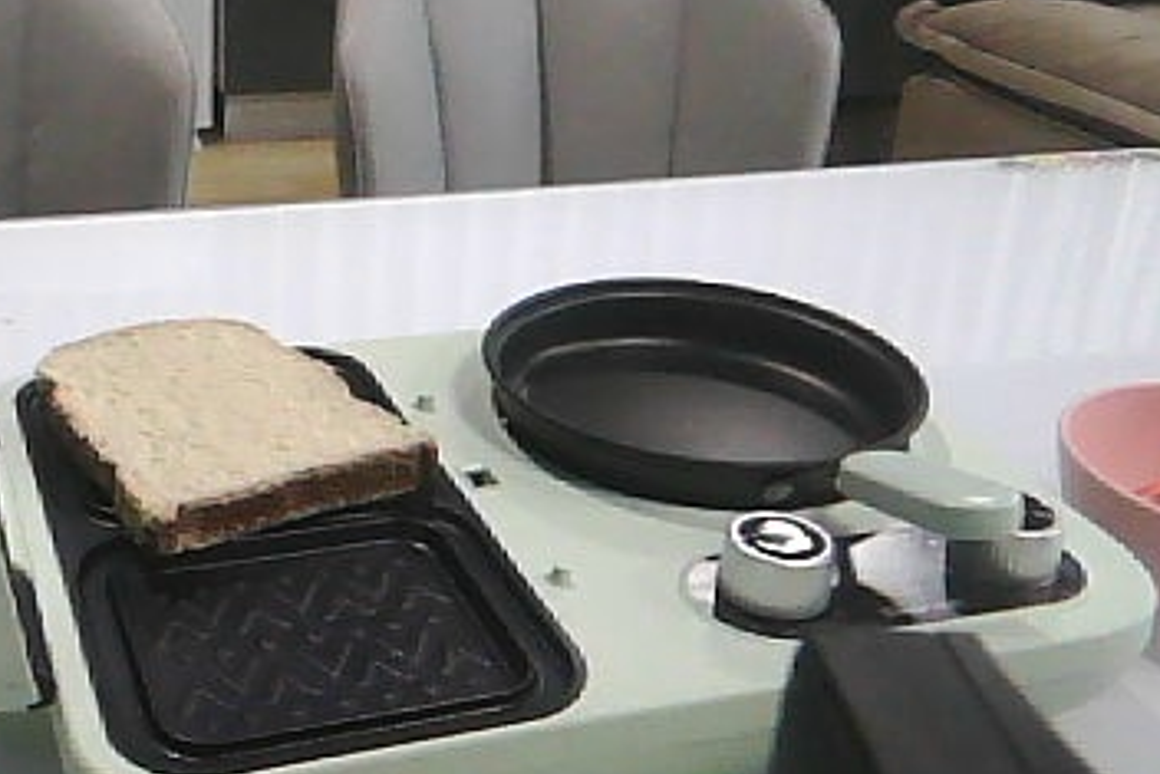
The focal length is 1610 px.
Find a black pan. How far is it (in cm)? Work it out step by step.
Location: (710, 393)
Endpoints: (495, 393), (927, 393)
Span in the image = 927 - 495 = 432 px
Real span ≈ 16.6 cm
Depth = focal length · real span / span in the image = 1610 · 16.6 / 432 = 61.9 cm
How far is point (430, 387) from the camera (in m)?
0.625
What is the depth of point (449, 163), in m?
1.439
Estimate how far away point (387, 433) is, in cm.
54.5
